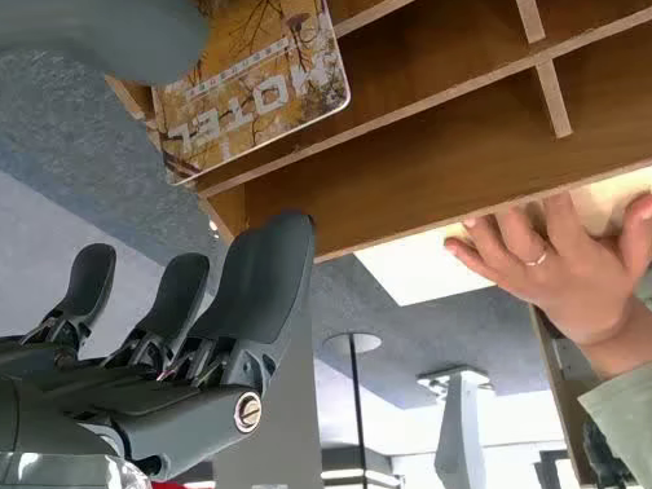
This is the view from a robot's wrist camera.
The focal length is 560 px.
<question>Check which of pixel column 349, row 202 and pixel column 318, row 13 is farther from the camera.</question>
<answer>Pixel column 349, row 202</answer>
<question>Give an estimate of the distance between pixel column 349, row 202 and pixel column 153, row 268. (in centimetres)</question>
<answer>Approximately 160.1 cm</answer>
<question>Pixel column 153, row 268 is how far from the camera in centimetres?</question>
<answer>Approximately 165.2 cm</answer>
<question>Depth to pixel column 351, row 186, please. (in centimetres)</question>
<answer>Approximately 14.8 cm</answer>
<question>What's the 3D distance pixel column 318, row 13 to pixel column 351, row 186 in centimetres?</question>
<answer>Approximately 4.7 cm</answer>
